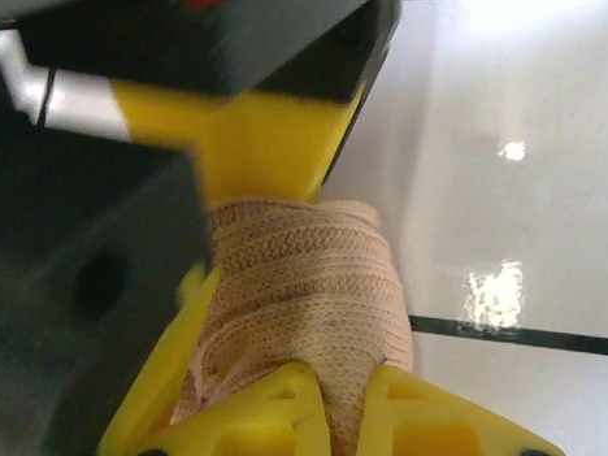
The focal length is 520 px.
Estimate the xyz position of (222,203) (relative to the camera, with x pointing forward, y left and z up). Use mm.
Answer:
(110, 17, 5)

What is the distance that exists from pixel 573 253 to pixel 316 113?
7.3 cm

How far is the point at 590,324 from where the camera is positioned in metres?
0.117

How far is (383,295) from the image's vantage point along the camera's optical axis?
99 mm

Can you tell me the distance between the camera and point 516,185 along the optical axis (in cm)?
13.1

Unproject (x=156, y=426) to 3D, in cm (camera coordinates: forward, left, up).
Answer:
(7.1, 2.0, -2.7)

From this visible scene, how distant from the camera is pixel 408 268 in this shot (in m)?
0.134

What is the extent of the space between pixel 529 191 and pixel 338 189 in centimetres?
5.1

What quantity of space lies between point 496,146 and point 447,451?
0.089 meters

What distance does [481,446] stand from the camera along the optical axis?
0.215 ft

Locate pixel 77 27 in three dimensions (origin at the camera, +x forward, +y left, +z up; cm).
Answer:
(4.7, 2.1, 1.9)

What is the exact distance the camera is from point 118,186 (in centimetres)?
4.4

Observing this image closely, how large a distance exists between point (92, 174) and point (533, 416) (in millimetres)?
111

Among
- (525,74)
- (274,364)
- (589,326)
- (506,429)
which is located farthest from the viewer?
(525,74)

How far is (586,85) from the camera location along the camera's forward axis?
0.132 meters

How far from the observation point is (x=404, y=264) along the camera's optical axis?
5.30 inches

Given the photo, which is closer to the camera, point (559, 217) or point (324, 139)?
point (324, 139)

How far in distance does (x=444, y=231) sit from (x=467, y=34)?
60mm

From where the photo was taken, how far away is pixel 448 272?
131mm

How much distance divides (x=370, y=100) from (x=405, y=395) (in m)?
0.095

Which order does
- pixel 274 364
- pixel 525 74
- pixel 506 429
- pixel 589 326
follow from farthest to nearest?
pixel 525 74
pixel 589 326
pixel 274 364
pixel 506 429

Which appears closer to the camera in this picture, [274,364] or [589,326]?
[274,364]

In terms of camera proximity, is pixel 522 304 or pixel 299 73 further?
pixel 522 304
